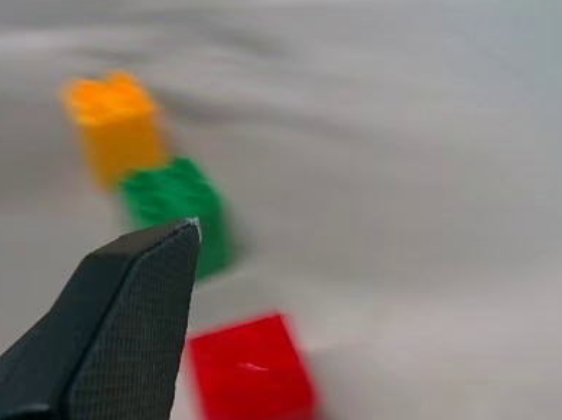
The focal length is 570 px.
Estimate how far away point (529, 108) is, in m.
0.319
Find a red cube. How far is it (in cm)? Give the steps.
Location: (254, 387)
Edges: (202, 413), (311, 383)
Size in pixels = sqrt((311 - 202)**2 + (413 - 383)**2) = 113 px
Physical size ~ 2.7 cm
Depth = focal length * physical size / size in pixels = 570 * 2.7 / 113 = 13.6 cm
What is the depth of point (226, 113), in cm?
29.3
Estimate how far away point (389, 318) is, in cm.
20.5
